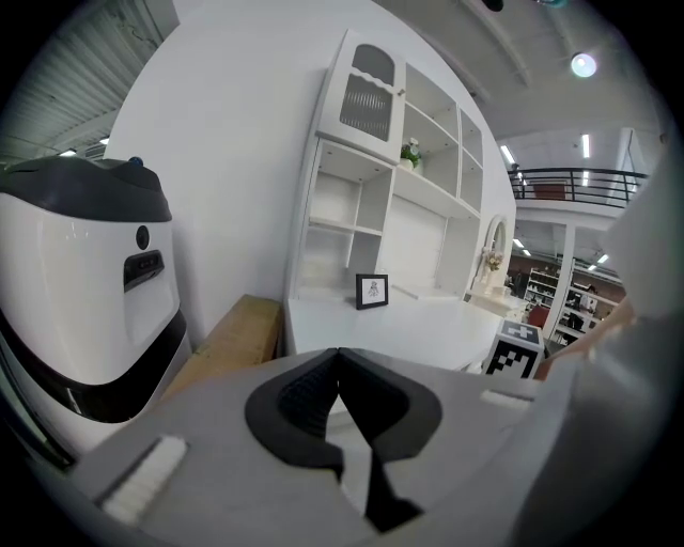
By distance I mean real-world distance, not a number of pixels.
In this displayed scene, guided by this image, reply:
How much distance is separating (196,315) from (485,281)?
2173 millimetres

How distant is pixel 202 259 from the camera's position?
1.839 feet

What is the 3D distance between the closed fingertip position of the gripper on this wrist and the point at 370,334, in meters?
0.27

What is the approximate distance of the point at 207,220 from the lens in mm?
536

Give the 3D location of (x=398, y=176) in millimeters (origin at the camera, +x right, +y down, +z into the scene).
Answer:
(238, -374, 565)

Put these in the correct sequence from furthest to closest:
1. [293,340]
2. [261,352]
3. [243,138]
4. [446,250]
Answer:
[446,250]
[243,138]
[261,352]
[293,340]

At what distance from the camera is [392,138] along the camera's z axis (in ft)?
1.46

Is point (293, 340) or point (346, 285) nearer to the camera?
point (293, 340)

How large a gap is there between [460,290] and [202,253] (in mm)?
1369

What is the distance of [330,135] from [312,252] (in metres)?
0.46

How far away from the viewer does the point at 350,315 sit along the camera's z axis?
1.446 feet

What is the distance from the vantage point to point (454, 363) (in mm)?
268

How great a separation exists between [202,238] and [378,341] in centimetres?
74.1

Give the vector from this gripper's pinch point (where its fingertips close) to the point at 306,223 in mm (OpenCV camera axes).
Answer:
(-99, -187, 332)

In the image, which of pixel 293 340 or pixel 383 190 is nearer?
pixel 293 340

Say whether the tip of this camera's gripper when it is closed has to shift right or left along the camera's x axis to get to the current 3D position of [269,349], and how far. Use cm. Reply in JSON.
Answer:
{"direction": "left", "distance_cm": 19.3}

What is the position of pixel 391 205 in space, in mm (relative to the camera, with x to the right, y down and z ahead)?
(283, -346, 797)

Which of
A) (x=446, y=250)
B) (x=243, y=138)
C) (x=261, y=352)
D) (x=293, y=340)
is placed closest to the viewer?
(x=293, y=340)

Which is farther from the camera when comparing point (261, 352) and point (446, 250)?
point (446, 250)

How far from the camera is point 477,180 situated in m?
0.72

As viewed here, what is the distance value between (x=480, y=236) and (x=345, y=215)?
136.3 cm

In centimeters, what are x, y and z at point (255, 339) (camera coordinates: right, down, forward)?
(-21.6, 18.1, 37.9)

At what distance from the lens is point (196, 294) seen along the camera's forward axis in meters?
0.58

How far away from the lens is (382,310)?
516mm

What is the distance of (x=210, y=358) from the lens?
0.863 ft

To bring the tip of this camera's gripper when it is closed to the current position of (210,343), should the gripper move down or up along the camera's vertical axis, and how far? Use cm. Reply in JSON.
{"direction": "down", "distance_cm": 11.8}

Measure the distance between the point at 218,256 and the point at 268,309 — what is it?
1.037 ft
